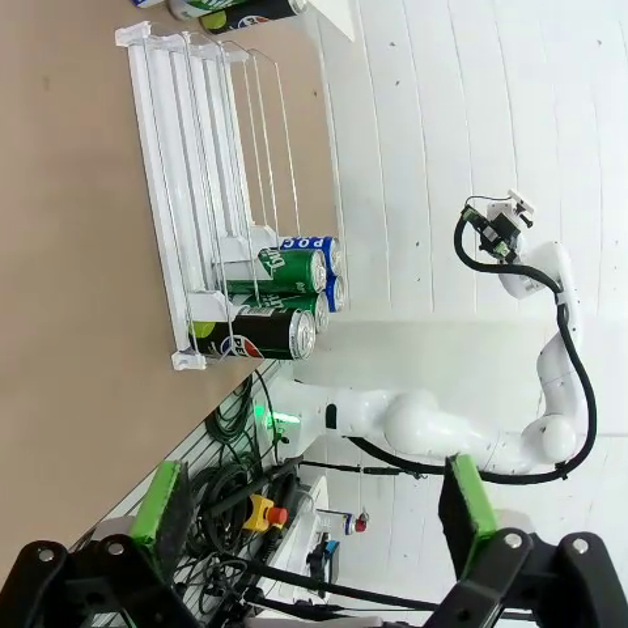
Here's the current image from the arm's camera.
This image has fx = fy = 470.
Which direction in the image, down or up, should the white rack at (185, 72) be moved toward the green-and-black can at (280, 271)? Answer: Down.
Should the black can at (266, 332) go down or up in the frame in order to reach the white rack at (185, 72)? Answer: Up.
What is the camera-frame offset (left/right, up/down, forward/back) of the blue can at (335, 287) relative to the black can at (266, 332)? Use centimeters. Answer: Right: 9.7 cm, up: 5.6 cm, forward: 12.6 cm.
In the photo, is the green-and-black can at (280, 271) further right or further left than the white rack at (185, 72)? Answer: Right.
